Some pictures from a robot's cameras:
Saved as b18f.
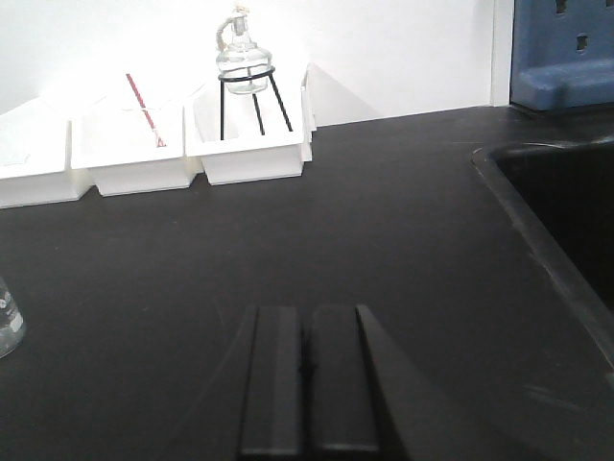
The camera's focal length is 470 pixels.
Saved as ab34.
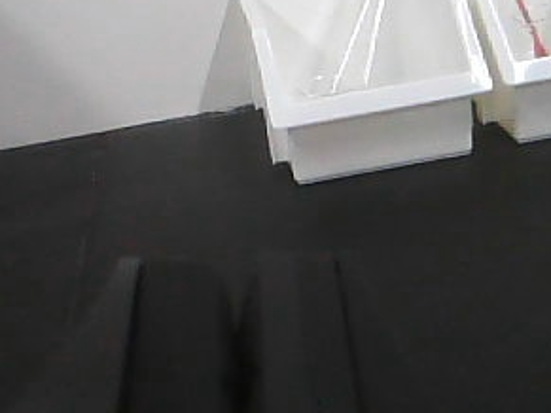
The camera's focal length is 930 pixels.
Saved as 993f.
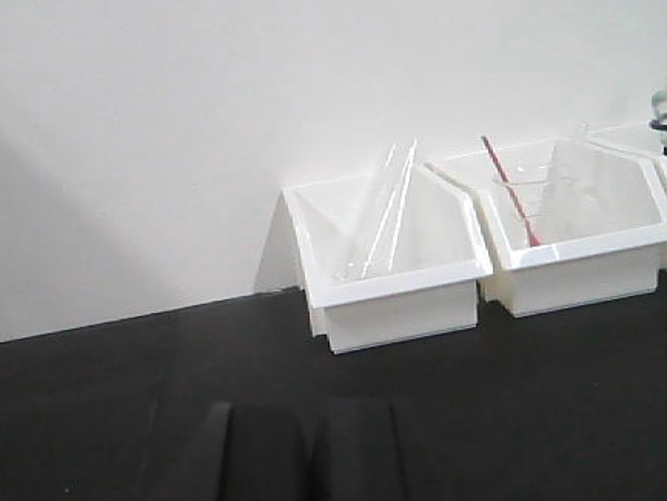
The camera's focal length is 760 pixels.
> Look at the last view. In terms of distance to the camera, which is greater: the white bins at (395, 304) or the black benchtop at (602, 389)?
The white bins.
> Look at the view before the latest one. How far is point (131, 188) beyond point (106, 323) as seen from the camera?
About 607 mm.
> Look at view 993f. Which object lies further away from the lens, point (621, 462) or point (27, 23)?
Point (27, 23).
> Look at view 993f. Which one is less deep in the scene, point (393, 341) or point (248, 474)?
Point (248, 474).
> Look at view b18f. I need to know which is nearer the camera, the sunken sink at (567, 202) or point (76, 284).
Point (76, 284).
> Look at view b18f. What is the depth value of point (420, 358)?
About 338 mm.
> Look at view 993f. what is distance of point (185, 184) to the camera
About 802 mm.
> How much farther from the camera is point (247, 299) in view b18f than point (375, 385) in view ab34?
331 mm.
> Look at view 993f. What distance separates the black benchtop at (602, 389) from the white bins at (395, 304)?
About 178 mm.
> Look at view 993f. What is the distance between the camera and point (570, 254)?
About 635 mm.
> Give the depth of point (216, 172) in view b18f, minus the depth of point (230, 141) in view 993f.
-161 mm.
